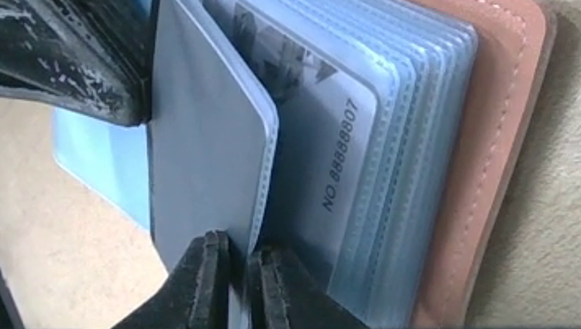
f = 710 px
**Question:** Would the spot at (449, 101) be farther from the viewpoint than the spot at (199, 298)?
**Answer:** yes

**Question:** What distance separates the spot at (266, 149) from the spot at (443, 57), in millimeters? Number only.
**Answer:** 33

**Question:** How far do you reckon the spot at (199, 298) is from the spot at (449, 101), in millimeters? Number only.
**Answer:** 55

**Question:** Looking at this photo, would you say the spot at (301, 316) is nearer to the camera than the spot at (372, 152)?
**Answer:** yes

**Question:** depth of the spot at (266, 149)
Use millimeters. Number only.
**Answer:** 122

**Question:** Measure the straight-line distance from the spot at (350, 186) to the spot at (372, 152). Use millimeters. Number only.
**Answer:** 8

